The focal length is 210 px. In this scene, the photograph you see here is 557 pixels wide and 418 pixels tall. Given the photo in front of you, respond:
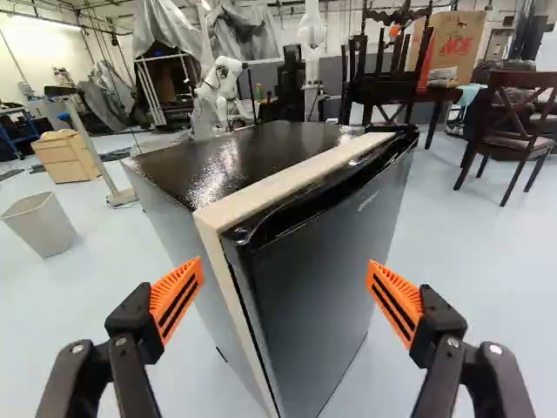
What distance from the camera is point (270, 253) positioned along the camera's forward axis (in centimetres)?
20.9

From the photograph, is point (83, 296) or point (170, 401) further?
point (83, 296)

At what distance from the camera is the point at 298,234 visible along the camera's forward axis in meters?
0.232

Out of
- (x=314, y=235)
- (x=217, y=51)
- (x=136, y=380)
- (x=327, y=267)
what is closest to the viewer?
(x=136, y=380)

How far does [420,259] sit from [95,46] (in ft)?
31.139

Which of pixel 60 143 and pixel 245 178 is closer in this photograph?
pixel 245 178

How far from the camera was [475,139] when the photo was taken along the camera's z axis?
1677mm

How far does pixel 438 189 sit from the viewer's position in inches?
73.29

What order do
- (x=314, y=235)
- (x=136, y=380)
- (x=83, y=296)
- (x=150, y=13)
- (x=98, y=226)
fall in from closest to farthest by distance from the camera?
(x=136, y=380)
(x=314, y=235)
(x=83, y=296)
(x=98, y=226)
(x=150, y=13)

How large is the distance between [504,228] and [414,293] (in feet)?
6.044

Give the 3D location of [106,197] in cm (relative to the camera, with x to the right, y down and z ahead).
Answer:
(-192.5, -21.5, 218.5)

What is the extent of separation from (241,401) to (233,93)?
268.6cm

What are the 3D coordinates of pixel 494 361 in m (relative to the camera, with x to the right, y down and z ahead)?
(0.095, 0.066, 0.091)

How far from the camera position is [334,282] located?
0.360 m

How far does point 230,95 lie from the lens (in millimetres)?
2340

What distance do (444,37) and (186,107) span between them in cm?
515.6

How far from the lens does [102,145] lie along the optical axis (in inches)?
176.49

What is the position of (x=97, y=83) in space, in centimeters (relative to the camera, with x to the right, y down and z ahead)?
(-544.5, -386.0, 578.4)

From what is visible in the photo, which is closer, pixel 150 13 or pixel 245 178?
pixel 245 178

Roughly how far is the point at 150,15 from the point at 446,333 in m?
5.907

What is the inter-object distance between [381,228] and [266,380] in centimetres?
36.6

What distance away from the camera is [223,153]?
401 mm

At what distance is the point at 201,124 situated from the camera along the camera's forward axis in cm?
303.5
